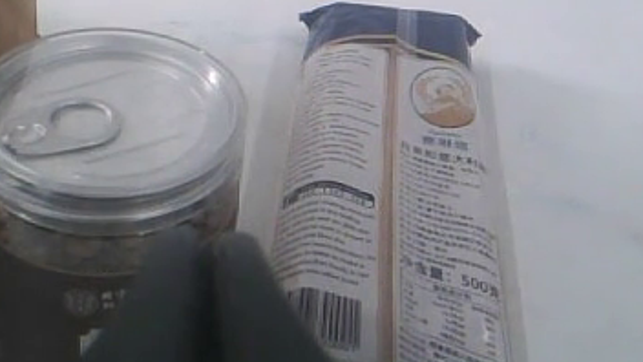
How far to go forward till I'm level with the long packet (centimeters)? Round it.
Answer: ~23 centimetres
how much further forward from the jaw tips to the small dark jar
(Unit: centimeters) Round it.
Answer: ~11 centimetres
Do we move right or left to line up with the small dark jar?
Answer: Left
